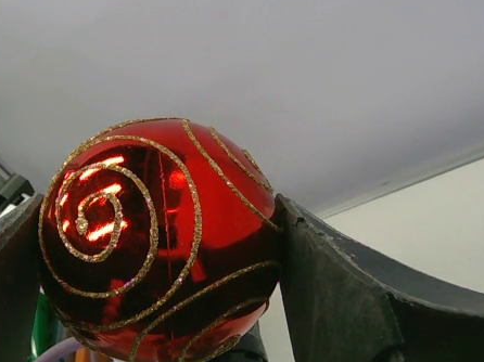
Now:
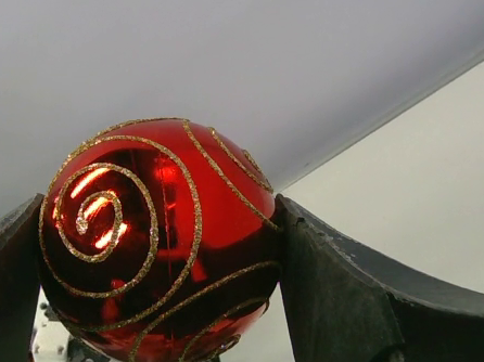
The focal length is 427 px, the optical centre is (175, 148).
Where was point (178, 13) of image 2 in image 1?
[283, 1]
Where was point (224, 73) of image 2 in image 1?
[319, 71]
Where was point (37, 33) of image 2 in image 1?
[134, 3]
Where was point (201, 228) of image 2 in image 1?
moved
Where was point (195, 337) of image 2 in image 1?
on the gripper
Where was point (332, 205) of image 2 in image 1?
[415, 231]
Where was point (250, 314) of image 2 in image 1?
on the gripper
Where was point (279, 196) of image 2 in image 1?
on the gripper
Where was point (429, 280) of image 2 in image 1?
on the gripper
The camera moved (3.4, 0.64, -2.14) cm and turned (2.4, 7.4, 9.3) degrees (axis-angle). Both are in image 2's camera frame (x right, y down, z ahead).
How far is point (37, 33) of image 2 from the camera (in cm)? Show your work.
In image 1: (134, 3)
Lens distortion: small
Without the rotation = (134, 3) rotated by (-2.4, -7.4, -9.3) degrees = (57, 32)
Parallax in x = 57 - 37 = 20 px
Pixels from centre = 57 - 175 = -118 px
Depth = (focal length * move right - pixels from centre * move ahead) / parallax = (427 * 3.4 - (-118) * (-2.14)) / 20 = (1451.8 - 252.52) / 20 = 1199.28 / 20 = 60.0 cm
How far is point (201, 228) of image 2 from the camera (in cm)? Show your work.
In image 1: it moved, so can't triangulate
Depth ≈ 10.7 cm
